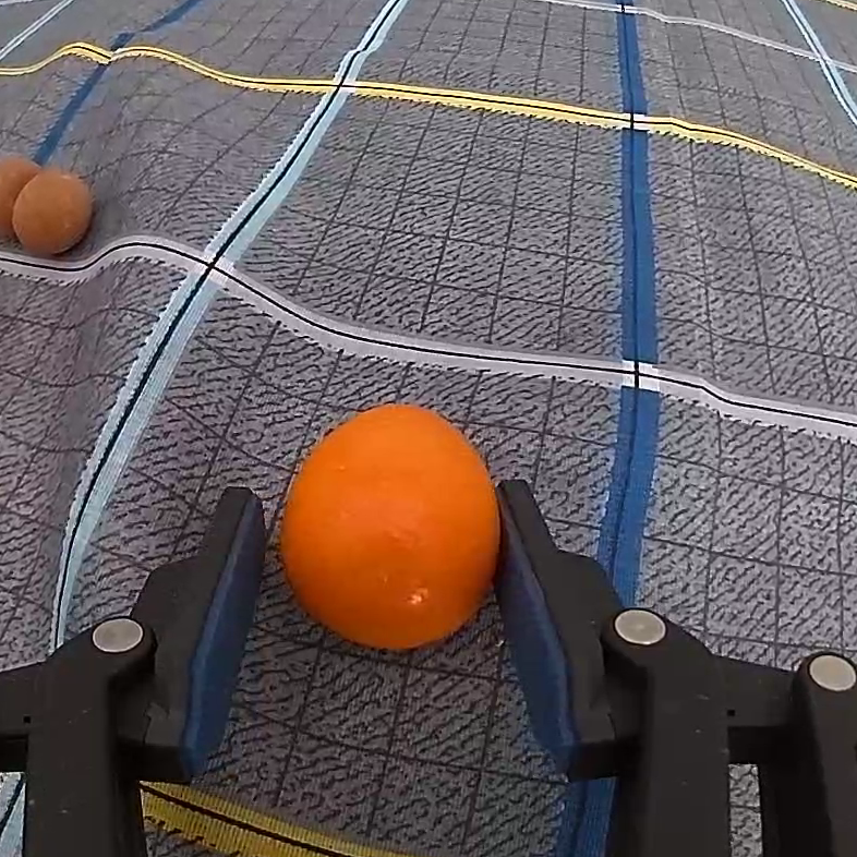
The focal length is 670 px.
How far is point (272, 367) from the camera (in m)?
0.142
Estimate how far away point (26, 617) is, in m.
0.116
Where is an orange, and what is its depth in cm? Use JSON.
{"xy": [390, 527], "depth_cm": 9.7}
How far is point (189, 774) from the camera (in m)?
0.062
